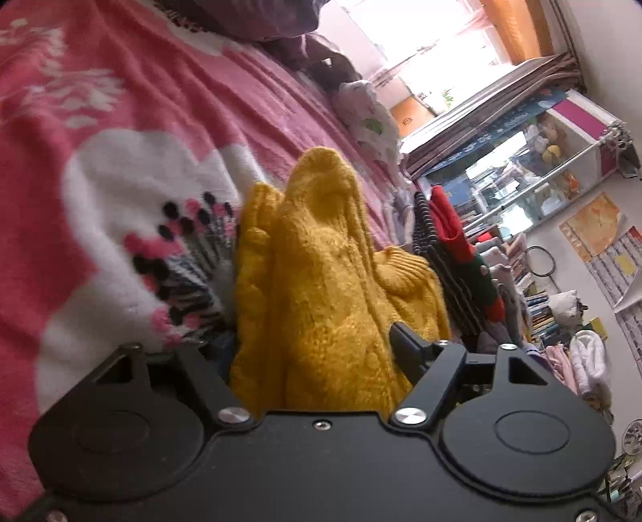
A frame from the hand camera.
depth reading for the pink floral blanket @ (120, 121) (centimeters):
12.9
